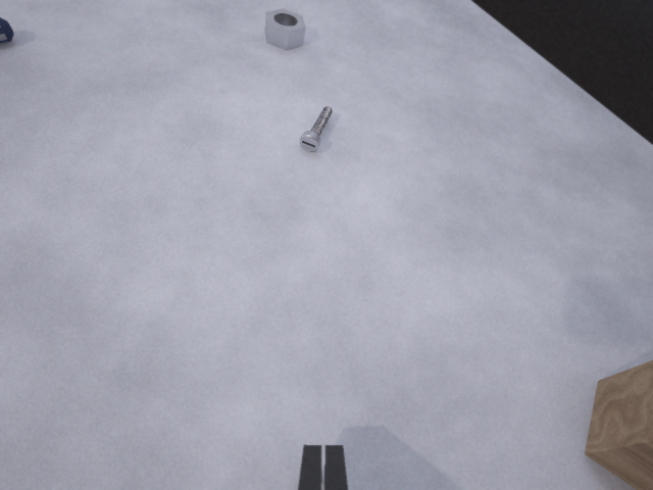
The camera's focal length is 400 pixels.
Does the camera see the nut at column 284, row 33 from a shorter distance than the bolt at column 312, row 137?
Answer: no
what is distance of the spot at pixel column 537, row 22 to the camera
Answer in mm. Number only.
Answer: 489
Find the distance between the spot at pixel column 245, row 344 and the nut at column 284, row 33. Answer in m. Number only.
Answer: 0.214
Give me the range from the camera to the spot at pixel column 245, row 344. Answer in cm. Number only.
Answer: 15.7
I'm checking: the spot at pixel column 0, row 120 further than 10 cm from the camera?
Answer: yes
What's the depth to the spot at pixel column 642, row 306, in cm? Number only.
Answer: 20.9
